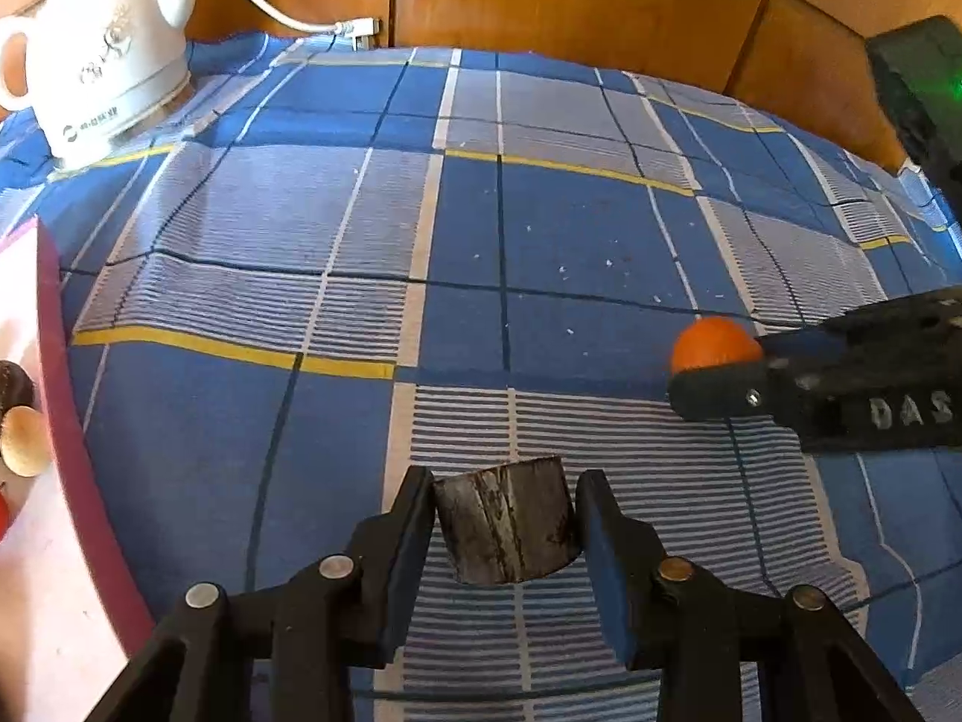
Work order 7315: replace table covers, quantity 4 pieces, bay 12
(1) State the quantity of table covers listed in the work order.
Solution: 4 pieces
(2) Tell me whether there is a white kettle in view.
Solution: Yes, at the upper left
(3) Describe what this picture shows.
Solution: A gripper holds a dark chunk over a blue checked tablecloth, with a second black gripper by a round orange object on the right, a white kettle at the back and part of a pink-edged tray on the left.
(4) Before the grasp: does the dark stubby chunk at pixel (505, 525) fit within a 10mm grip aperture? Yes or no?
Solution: no
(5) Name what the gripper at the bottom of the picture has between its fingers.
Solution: A dark, stubby chunk
